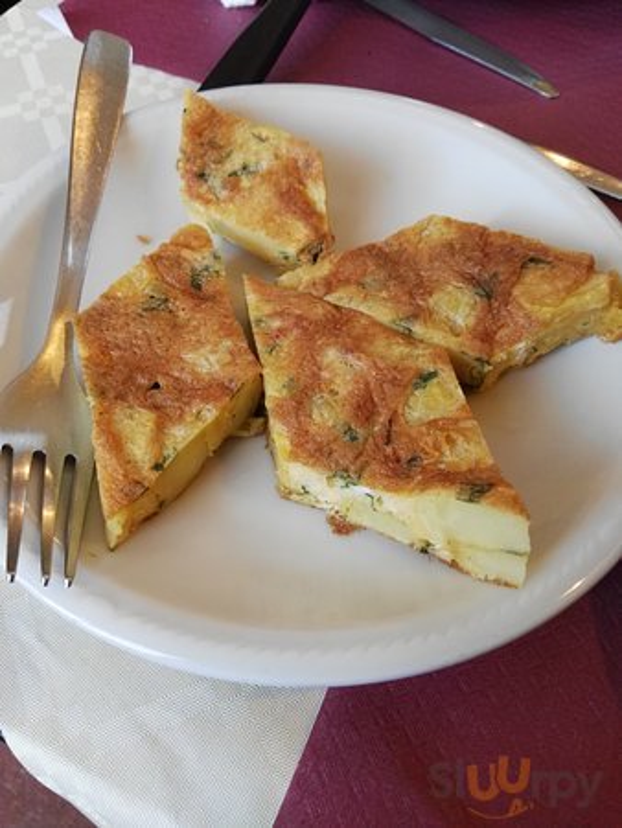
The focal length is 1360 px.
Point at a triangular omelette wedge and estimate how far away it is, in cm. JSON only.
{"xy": [164, 378], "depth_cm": 35.2}
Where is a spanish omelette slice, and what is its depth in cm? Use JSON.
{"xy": [381, 435], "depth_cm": 34.0}
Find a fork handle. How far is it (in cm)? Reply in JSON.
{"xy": [89, 161], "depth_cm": 40.0}
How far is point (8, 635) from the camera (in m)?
0.350
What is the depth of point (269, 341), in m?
0.361
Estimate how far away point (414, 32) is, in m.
0.486
